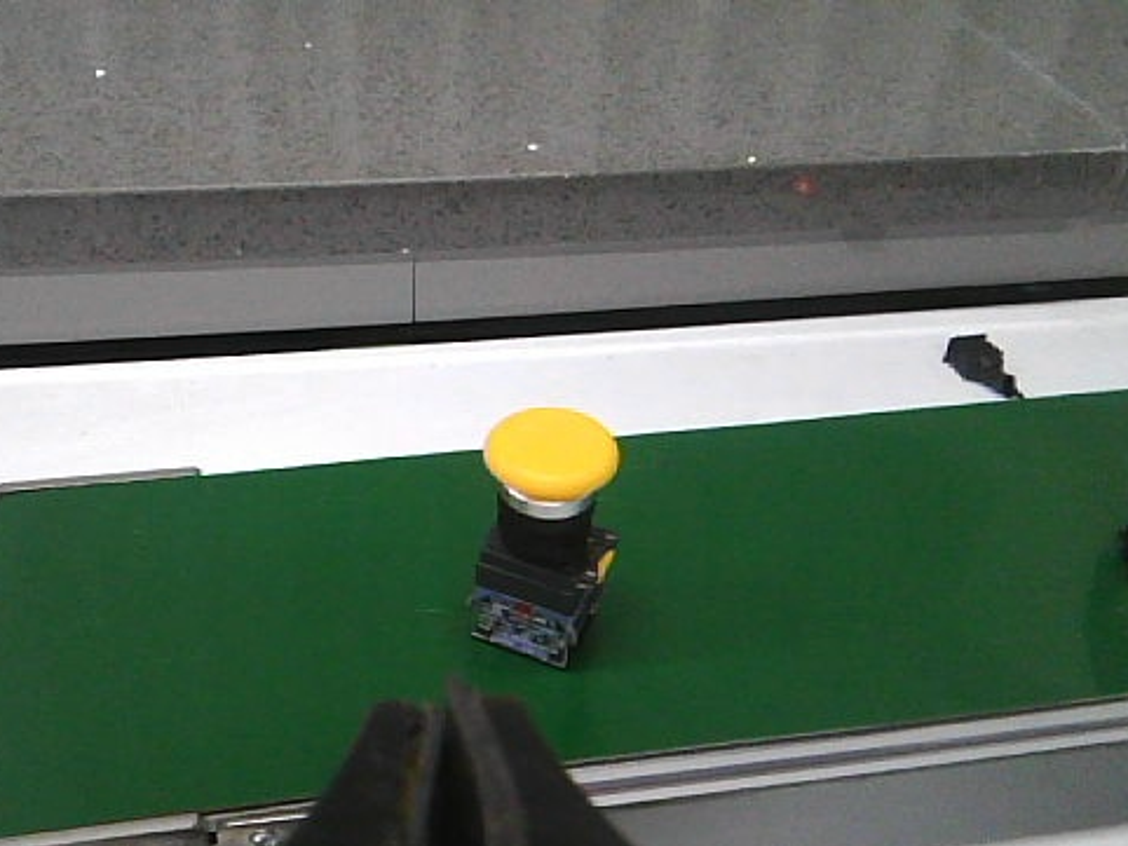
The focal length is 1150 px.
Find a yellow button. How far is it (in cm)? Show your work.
Location: (552, 455)
Edge pixels: (486, 454), (617, 454)
Size in pixels = 617 − 486 = 131 px
Physical size ≈ 3.7 cm
Depth = focal length × physical size ÷ size in pixels = 1150 × 3.7 ÷ 131 = 32.5 cm
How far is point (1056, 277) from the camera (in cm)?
66.3
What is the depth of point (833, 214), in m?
0.598
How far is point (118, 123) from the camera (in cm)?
59.8
